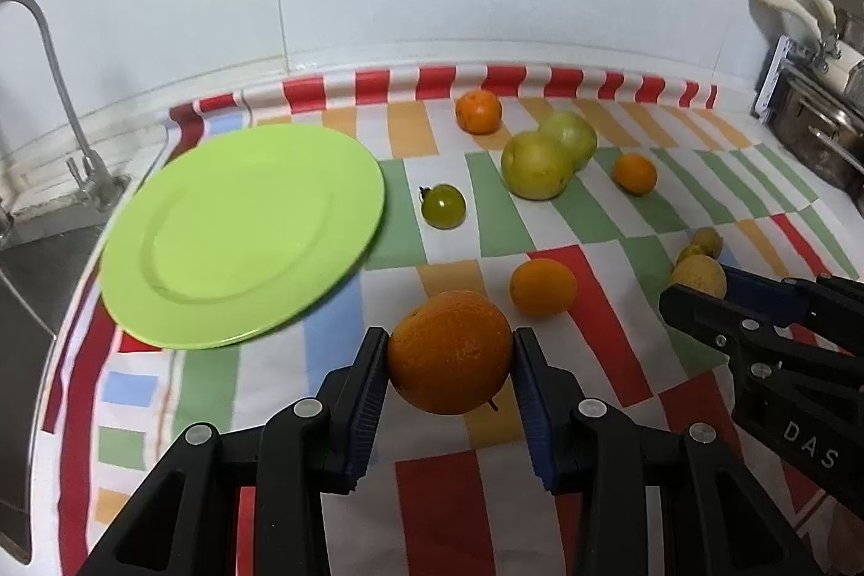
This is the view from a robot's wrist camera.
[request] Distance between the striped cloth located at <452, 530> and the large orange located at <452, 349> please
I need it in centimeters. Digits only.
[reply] 9.2
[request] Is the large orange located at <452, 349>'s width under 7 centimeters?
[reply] yes
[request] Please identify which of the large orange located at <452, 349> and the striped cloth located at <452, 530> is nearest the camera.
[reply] large orange
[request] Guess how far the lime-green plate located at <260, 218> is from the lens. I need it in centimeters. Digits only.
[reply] 24.1
